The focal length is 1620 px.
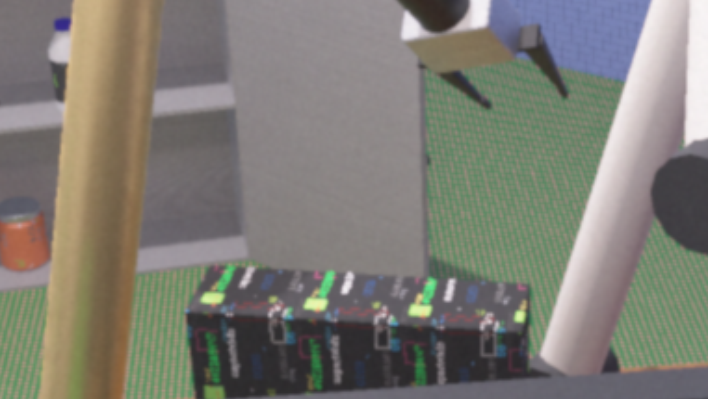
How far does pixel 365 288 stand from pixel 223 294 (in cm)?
8.5

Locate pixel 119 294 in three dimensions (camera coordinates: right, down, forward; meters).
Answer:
(-0.153, 0.062, 1.076)

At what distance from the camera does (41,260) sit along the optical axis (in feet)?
9.389

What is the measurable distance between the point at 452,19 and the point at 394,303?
1.197 ft

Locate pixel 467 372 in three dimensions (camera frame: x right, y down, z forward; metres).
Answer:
(0.067, 0.103, 0.960)

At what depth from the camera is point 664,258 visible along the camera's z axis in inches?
110.71

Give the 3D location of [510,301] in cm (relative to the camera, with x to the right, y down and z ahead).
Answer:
(9.4, 6.2, 96.9)

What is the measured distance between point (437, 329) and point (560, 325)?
5.51 inches

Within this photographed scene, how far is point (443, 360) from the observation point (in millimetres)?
959

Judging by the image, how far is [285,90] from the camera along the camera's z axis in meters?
2.631

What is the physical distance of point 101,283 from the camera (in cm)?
106.6

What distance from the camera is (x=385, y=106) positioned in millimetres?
2484

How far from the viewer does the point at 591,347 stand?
1057mm

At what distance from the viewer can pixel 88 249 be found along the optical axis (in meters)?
1.058

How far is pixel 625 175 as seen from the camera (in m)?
0.975
